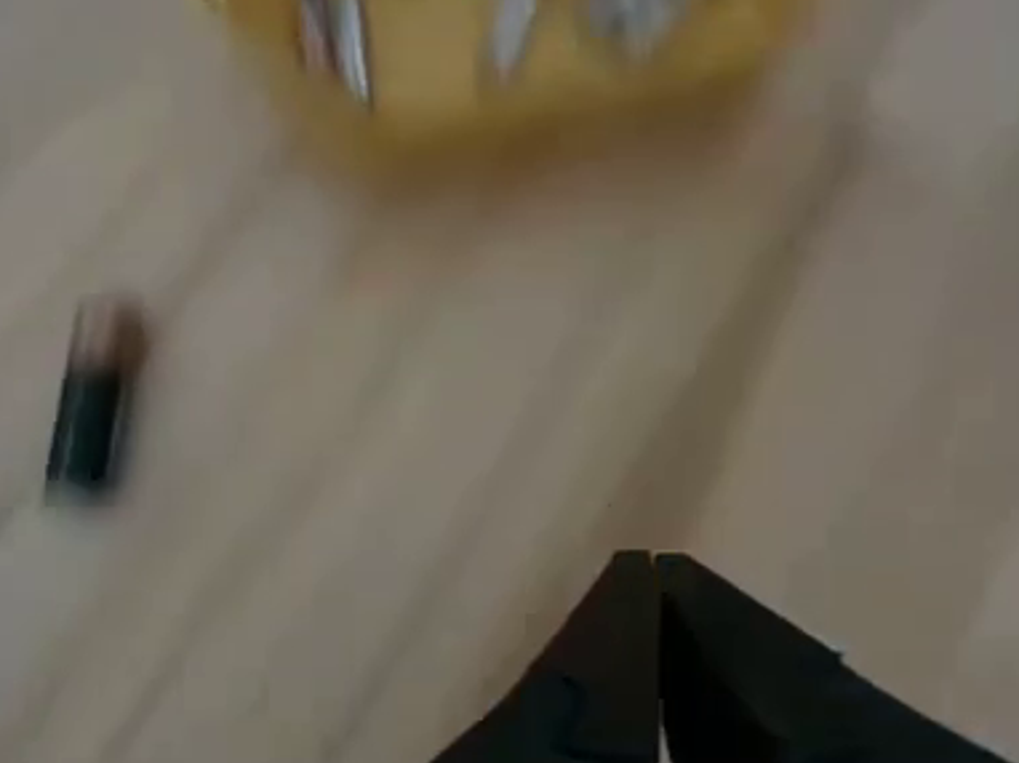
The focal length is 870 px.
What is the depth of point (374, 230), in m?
0.220
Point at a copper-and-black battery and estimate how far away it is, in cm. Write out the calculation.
Position in the image: (108, 337)
Edge pixels: (79, 494), (118, 298)
Apparent span = sqrt((118 - 79)**2 + (494 - 298)**2) = 200 px
Physical span ~ 4.9 cm
Distance from the camera = focal length * physical span / apparent span = 870 * 4.9 / 200 = 21.3 cm
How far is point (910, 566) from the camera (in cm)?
20.9
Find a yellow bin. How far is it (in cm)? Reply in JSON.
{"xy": [446, 110], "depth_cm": 19.1}
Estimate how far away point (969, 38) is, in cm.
24.6
